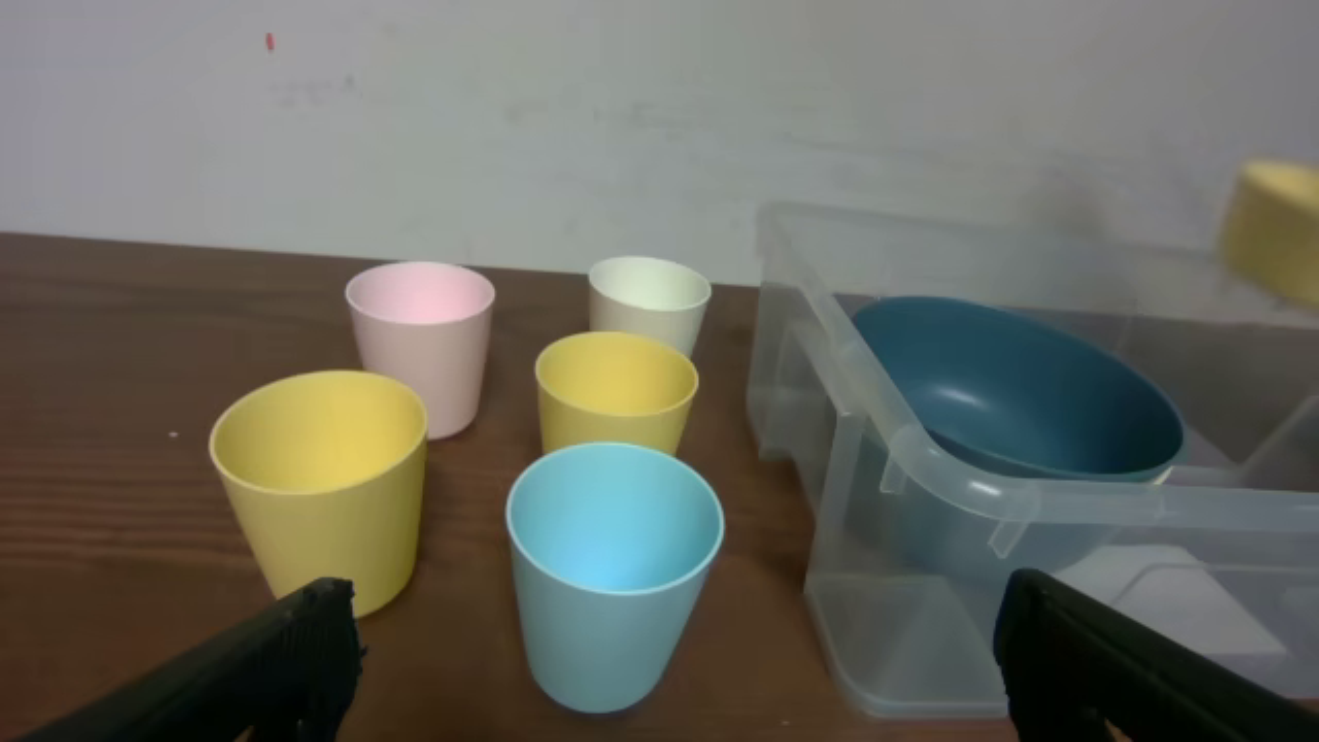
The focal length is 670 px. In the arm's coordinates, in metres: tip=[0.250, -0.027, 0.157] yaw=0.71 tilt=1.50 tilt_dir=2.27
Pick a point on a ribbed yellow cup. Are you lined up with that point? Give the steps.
Ribbed yellow cup: at (318, 442)
Going straight down, the gripper lands: below the picture
Gap right in the picture ≈ -0.134 m
Gap up in the picture ≈ 0.171 m
Picture right, in the arm's axes = (cos(yaw), sin(yaw)) = (cos(0.71), sin(0.71)) = (0.758, 0.652)
Picture up, in the arm's axes = (-sin(yaw), cos(yaw)) = (-0.652, 0.758)
Move = gap right * picture right + gap up * picture up = -0.134 * (0.758, 0.652) + 0.171 * (-0.652, 0.758) = (-0.213, 0.042) m
New position = tip + move = (0.250, -0.027) + (-0.213, 0.042) = (0.037, 0.015) m
Length of the move = sqrt((-0.213)^2 + 0.042^2) = 0.217 m
Lined up (within 0.02 m)? 0.217 >= 0.02, so no
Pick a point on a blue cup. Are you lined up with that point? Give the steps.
Blue cup: at (615, 514)
Going straight down, the gripper lands: below the picture
Gap right in the picture ≈ -0.001 m
Gap up in the picture ≈ 0.145 m
Picture right, in the arm's axes = (cos(yaw), sin(yaw)) = (cos(0.71), sin(0.71)) = (0.758, 0.652)
Picture up, in the arm's axes = (-sin(yaw), cos(yaw)) = (-0.652, 0.758)
Move = gap right * picture right + gap up * picture up = -0.001 * (0.758, 0.652) + 0.145 * (-0.652, 0.758) = (-0.095, 0.109) m
New position = tip + move = (0.250, -0.027) + (-0.095, 0.109) = (0.155, 0.082) m
Length of the move = sqrt((-0.095)^2 + 0.109^2) = 0.145 m
Lined up (within 0.02 m)? 0.145 >= 0.02, so no
